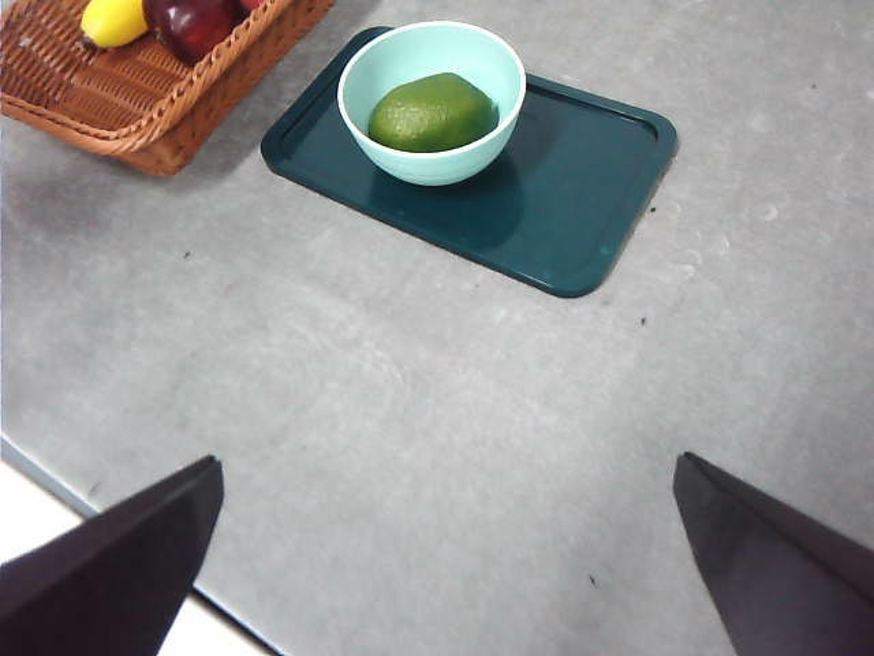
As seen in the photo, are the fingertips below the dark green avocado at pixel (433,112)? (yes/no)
yes

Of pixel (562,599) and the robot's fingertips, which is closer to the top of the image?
the robot's fingertips

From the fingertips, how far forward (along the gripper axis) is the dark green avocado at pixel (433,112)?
12.2in

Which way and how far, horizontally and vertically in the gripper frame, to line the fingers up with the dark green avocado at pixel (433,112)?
0.4in to the left / 2.2in up

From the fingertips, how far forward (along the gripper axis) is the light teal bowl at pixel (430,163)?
11.1in

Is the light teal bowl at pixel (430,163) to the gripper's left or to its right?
left

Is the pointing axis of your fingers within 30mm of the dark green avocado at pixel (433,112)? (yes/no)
no

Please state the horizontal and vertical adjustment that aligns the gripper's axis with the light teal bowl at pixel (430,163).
0.4in to the left / 1.1in up

